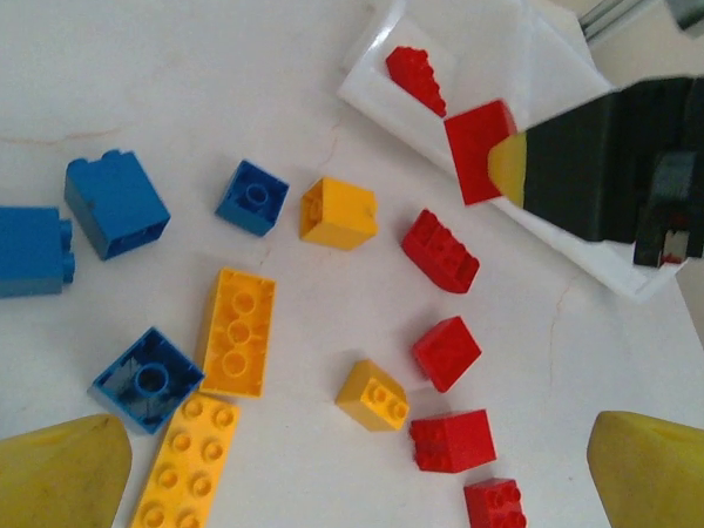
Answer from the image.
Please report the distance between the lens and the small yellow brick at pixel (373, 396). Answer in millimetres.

254

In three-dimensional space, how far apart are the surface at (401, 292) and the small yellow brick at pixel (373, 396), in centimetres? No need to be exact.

10

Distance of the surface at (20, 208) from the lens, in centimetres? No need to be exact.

19

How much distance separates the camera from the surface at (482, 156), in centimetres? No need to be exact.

24

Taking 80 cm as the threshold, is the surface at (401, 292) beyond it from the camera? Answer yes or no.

No

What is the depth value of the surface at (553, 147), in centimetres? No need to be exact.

19

